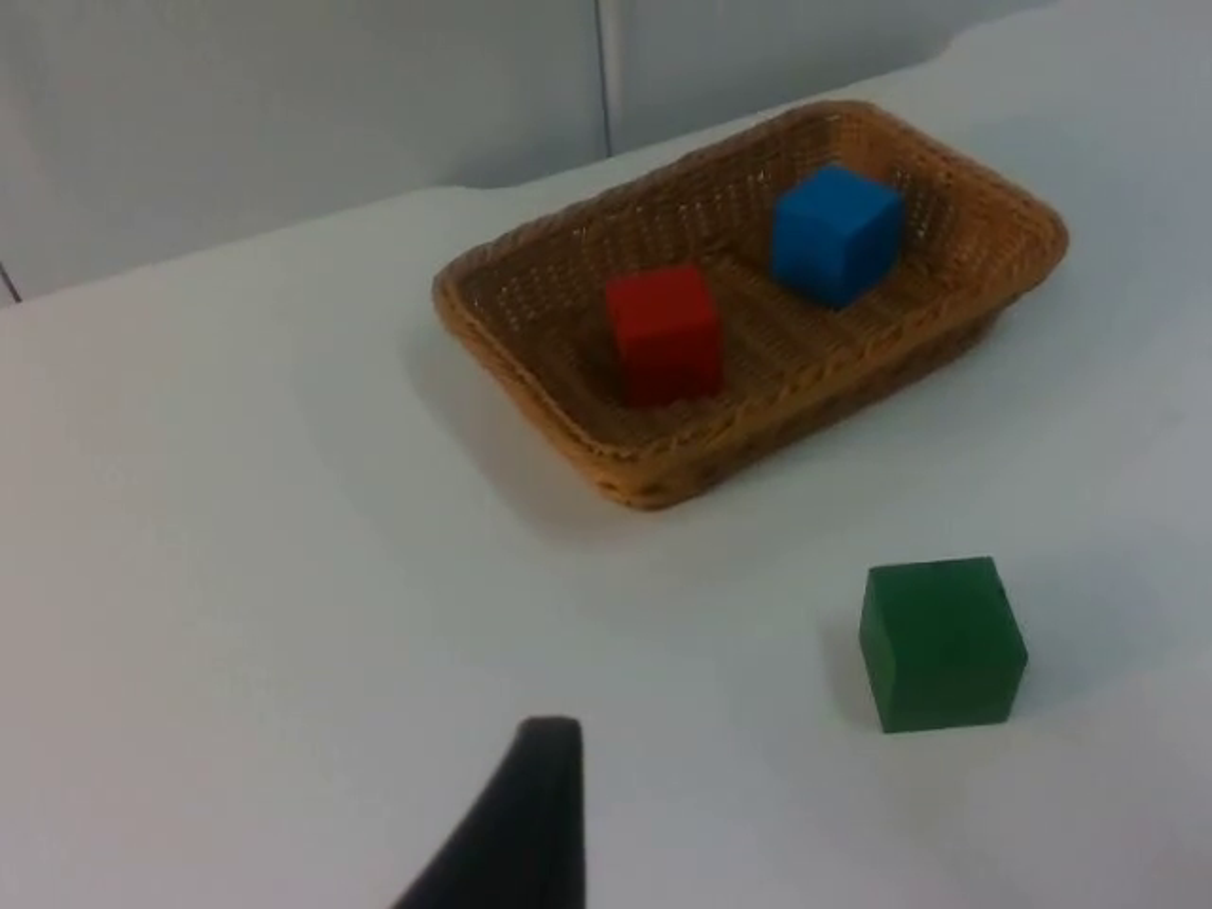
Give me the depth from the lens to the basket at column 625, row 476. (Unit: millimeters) about 502 mm
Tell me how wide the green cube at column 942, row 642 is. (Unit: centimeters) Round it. about 6 cm
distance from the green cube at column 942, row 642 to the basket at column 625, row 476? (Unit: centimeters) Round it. about 15 cm
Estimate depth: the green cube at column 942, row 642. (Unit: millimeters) about 442 mm
